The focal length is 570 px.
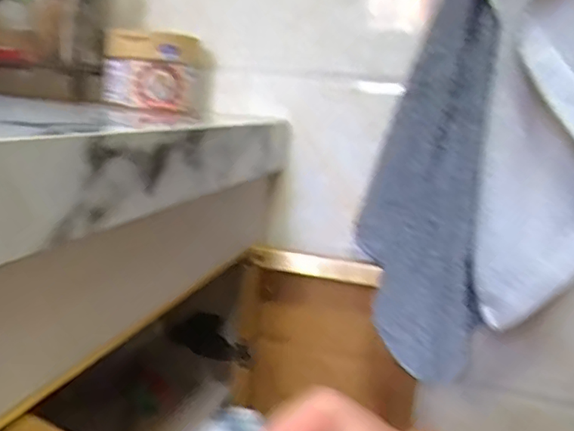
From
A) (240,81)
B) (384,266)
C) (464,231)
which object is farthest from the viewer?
(240,81)

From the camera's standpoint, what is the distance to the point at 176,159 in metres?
0.37

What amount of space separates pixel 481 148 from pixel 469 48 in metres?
0.09

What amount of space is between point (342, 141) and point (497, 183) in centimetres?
17.7

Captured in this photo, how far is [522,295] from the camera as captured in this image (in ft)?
1.61

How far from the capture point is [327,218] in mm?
636

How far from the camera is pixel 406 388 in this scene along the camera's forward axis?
2.083ft

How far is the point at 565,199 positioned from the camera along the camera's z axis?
47.0 centimetres

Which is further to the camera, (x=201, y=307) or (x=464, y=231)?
(x=201, y=307)

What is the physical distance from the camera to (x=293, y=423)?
233 mm

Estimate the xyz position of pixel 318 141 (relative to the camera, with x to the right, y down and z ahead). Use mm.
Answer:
(33, -81, 625)

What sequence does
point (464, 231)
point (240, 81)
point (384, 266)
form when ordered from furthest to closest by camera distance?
point (240, 81)
point (384, 266)
point (464, 231)

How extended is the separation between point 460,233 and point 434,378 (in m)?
0.13

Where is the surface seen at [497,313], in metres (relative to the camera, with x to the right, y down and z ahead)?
(0.179, 0.084, 0.508)

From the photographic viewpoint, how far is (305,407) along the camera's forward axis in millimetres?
236

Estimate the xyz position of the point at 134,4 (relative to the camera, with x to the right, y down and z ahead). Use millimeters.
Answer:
(-177, -246, 655)

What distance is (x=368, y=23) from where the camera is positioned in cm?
58.0

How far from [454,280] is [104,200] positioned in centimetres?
33.6

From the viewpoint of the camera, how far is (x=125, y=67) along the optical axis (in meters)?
0.56

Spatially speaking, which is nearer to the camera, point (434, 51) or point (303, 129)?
point (434, 51)

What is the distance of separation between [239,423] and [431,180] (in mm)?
354

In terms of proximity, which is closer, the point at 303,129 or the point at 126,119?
the point at 126,119

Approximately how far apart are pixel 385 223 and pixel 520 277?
12.8 cm
